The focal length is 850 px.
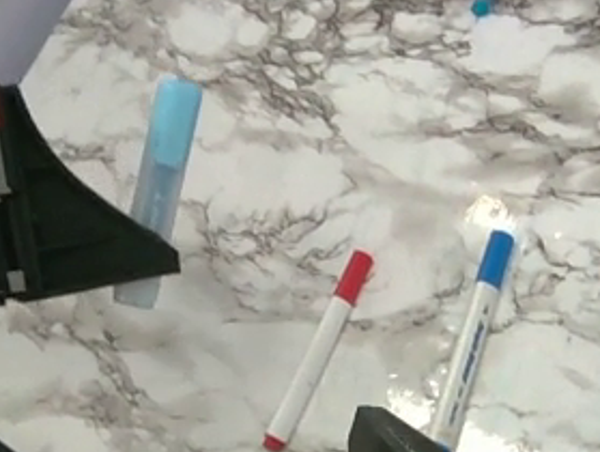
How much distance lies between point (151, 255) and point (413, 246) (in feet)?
0.50

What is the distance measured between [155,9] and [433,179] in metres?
0.34

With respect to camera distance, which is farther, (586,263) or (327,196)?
(327,196)

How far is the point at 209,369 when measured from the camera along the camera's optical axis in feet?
1.67

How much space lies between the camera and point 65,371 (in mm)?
567

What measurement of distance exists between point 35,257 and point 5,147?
52 millimetres

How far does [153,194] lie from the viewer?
427mm

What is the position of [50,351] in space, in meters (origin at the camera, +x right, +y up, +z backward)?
(-0.178, -0.089, -0.583)

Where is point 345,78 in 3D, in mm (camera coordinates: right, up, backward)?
(28, 95, -577)

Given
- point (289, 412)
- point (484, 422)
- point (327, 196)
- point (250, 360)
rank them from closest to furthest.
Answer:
point (484, 422) → point (289, 412) → point (250, 360) → point (327, 196)

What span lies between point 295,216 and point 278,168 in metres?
0.04

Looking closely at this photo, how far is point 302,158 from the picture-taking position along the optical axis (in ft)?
1.84

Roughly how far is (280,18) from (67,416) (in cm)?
32.5

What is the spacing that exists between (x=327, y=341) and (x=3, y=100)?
0.22 metres

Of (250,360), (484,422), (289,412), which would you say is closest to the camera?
(484,422)

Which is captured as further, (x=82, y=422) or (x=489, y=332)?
(x=82, y=422)

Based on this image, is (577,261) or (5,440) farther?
(5,440)

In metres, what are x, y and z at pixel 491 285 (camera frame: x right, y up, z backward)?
(0.095, -0.031, -0.444)

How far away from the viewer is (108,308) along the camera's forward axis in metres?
0.58

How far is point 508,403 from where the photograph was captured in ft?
1.36

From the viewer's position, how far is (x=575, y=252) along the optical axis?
440 millimetres

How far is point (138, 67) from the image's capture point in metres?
0.70

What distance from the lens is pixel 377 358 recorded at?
1.510ft
